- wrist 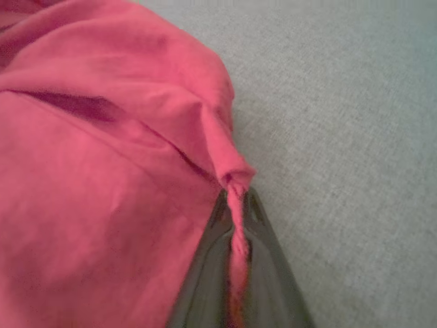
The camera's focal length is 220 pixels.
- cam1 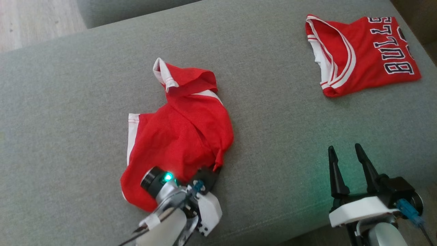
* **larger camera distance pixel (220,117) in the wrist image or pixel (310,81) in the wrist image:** Pixel (310,81) in the wrist image
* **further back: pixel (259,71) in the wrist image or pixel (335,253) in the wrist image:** Pixel (259,71) in the wrist image
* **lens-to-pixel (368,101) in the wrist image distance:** 129 millimetres
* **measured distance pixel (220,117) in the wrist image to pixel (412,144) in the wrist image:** 111 millimetres
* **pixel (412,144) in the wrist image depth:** 115 millimetres
